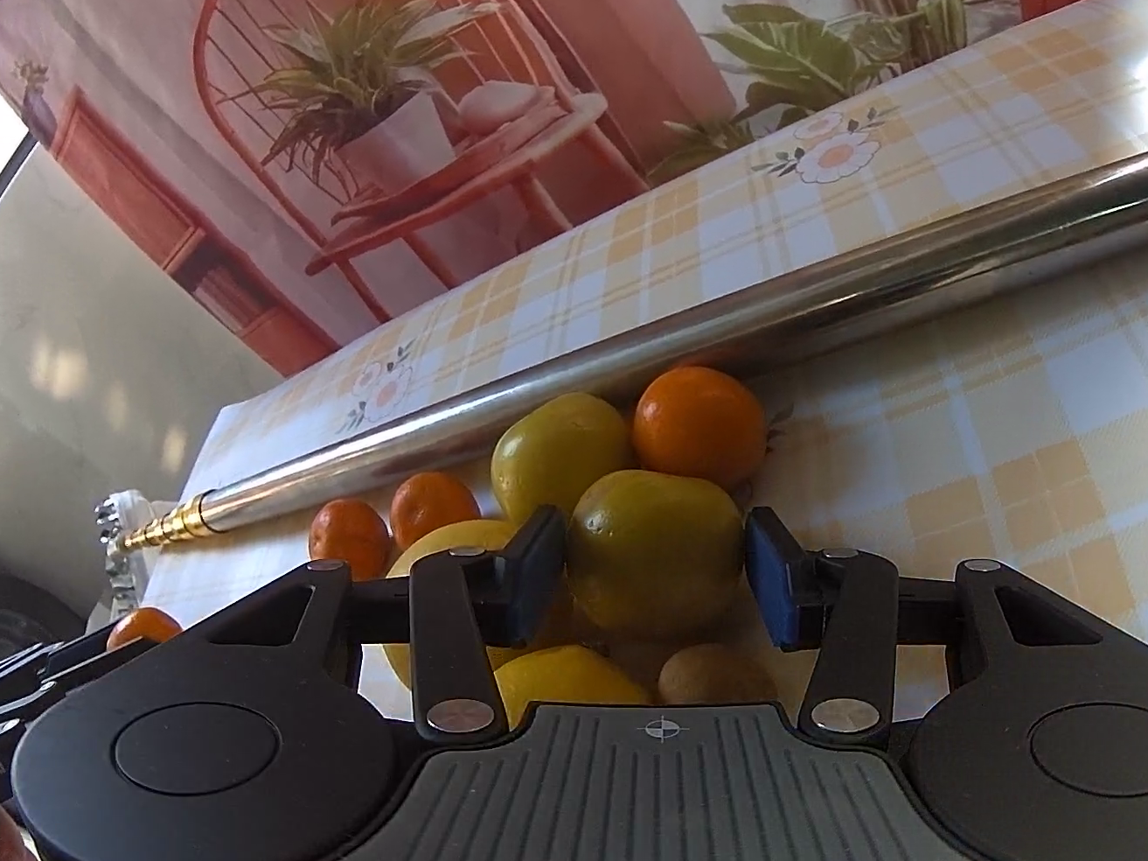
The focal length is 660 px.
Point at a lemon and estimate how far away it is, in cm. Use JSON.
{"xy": [575, 440], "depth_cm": 18.3}
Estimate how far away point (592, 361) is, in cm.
21.6
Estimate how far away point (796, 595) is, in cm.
9.3
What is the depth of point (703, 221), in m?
0.289
